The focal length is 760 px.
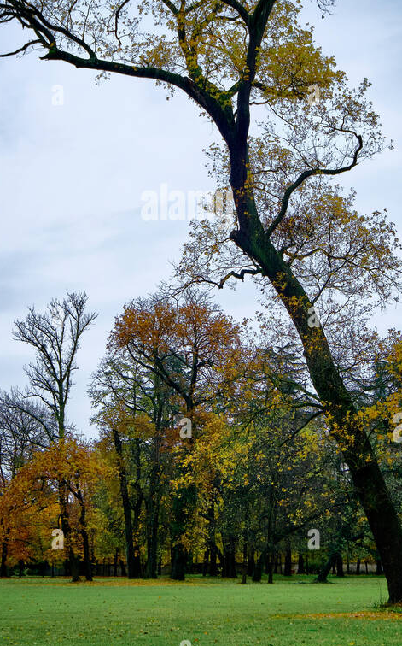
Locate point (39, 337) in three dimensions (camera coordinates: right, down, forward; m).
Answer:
(-9.78, 0.81, 45.96)

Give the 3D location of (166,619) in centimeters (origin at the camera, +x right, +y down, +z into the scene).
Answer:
(-73, 624, 1678)

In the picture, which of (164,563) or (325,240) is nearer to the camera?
(325,240)

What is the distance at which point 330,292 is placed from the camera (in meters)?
18.3

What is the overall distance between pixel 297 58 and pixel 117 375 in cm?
3318

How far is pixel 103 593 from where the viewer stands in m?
30.6

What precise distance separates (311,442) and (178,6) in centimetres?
1049

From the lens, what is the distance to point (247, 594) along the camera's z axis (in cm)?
2957

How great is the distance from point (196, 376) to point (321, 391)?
81.7 ft

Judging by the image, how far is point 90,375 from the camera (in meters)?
46.3

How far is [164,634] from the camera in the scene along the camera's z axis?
519 inches

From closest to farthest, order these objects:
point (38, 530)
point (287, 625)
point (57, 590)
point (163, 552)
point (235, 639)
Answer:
point (235, 639)
point (287, 625)
point (57, 590)
point (38, 530)
point (163, 552)

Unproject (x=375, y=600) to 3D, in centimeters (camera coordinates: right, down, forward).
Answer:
(536, 848, 2441)

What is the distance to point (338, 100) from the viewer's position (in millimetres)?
17039

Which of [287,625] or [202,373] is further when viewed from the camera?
[202,373]

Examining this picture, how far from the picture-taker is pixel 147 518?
5056 cm

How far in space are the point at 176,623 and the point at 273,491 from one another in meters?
26.0

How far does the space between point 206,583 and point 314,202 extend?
98.6ft

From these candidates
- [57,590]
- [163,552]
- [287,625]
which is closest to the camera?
[287,625]

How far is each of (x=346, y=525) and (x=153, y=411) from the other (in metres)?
14.4

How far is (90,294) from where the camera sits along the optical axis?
47.1m

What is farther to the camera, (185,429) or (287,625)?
(185,429)

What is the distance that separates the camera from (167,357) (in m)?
46.3
